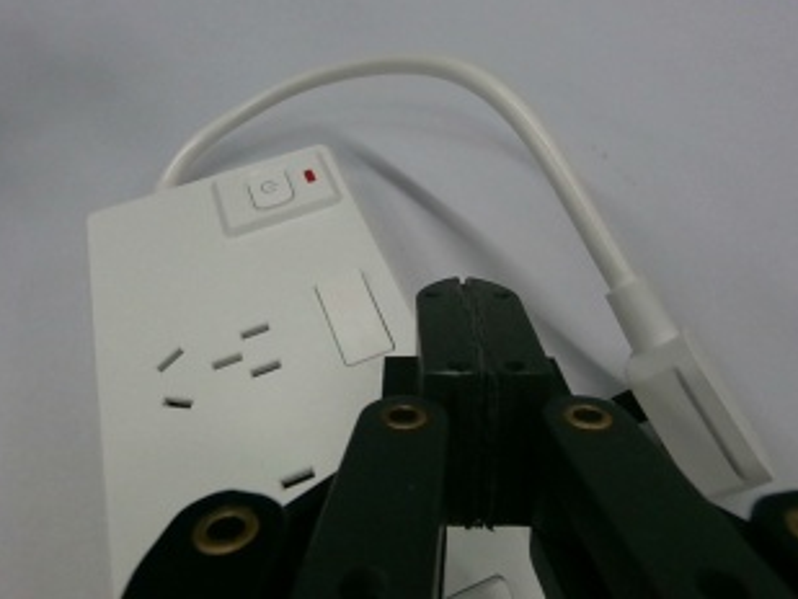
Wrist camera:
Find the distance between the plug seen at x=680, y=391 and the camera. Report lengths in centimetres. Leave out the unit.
12.2
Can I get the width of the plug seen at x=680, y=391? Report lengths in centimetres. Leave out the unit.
1.7
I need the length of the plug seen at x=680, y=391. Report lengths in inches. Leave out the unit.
2.0
